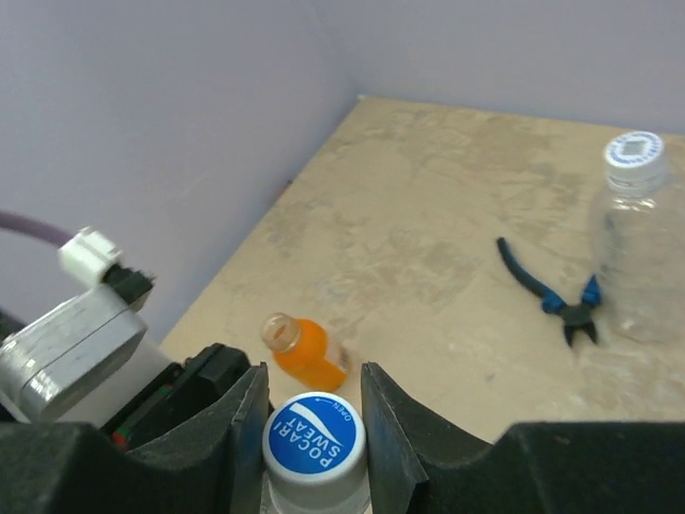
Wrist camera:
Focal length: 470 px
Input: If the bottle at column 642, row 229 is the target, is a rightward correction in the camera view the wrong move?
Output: No
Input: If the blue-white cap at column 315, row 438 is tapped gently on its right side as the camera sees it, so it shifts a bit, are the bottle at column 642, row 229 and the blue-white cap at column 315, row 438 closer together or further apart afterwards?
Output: Further apart
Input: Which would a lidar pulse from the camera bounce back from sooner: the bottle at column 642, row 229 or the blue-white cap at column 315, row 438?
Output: The blue-white cap
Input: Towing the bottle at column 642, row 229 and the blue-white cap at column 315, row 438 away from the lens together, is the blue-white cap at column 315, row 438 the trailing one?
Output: Yes
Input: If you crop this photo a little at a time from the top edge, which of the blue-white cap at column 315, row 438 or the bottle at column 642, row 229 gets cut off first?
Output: The bottle
